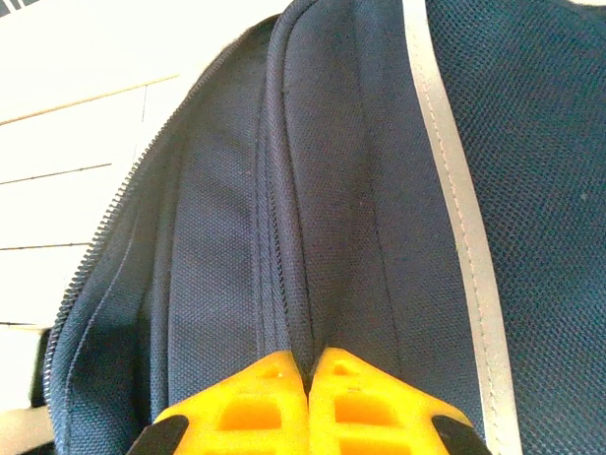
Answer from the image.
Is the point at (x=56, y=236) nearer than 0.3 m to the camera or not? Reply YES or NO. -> NO
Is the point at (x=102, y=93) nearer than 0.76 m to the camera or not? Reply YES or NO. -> YES
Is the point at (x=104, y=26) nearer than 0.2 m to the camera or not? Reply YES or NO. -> NO
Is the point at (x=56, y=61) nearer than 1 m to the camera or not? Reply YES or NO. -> YES
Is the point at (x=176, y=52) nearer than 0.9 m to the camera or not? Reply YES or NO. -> YES
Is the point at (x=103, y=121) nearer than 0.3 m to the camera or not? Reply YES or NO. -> NO
